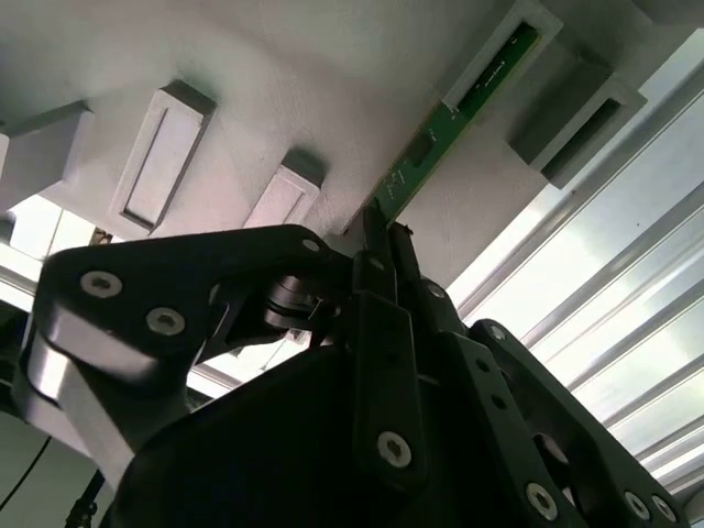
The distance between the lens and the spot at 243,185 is seventeen centimetres.
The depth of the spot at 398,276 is thirteen centimetres.
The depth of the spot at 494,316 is twenty-one centimetres.
